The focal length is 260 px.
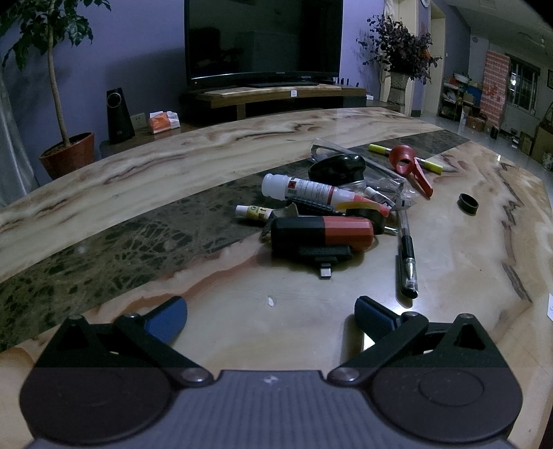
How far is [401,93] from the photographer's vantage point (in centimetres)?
190.7

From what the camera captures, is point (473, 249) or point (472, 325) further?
point (473, 249)

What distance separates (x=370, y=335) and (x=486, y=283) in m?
0.141

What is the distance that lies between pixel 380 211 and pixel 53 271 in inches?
12.46

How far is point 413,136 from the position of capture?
0.517 m

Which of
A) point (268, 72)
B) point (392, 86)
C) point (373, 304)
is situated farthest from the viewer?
point (392, 86)

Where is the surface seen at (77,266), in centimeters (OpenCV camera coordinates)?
(-17.8, 2.7, 18.4)

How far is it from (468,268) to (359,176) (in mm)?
145

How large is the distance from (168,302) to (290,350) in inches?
2.89

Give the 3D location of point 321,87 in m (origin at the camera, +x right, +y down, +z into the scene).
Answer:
(0.271, -0.845, 1.266)

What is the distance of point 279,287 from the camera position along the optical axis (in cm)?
17.3

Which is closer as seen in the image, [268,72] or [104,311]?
[104,311]

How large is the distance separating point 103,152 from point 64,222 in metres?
0.849

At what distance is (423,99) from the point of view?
127.16 inches

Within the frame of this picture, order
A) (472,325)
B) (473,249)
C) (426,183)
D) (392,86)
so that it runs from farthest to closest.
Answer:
(392,86), (426,183), (473,249), (472,325)

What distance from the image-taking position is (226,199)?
26.7cm

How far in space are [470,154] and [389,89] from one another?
7.504ft

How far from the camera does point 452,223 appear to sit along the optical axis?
236 mm

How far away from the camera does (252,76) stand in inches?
45.08

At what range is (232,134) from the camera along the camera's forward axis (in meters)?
0.463

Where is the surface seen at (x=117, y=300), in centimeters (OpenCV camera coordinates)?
(-11.3, 4.6, 15.9)

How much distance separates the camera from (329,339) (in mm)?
141
